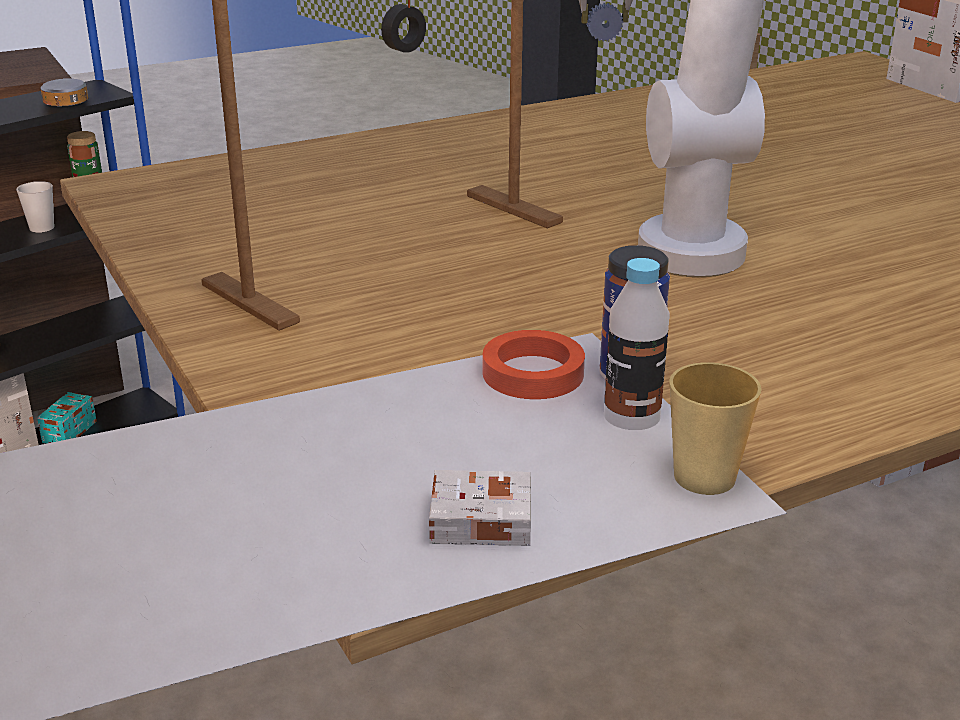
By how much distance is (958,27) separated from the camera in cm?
208.1

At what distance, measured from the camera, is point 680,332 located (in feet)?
4.463

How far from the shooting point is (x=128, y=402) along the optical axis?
2789 millimetres

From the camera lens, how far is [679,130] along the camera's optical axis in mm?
1403

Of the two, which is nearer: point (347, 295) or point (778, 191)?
point (347, 295)

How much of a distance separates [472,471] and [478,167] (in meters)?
0.855

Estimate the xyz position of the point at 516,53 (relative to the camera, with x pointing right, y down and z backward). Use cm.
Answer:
(4.7, -39.8, -156.5)

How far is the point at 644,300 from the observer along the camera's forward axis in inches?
44.16

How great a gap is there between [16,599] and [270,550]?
20.2 centimetres

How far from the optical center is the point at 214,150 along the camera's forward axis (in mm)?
4361

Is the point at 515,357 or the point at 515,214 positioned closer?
the point at 515,357

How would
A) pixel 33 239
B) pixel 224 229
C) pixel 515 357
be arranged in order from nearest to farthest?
pixel 515 357 → pixel 224 229 → pixel 33 239

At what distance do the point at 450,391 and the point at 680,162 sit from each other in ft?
1.401

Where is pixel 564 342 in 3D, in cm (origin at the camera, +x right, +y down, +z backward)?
(9.0, -1.9, -128.6)

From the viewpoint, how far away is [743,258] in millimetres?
1510

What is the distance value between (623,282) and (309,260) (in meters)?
0.494

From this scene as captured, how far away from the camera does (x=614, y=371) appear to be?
1160mm
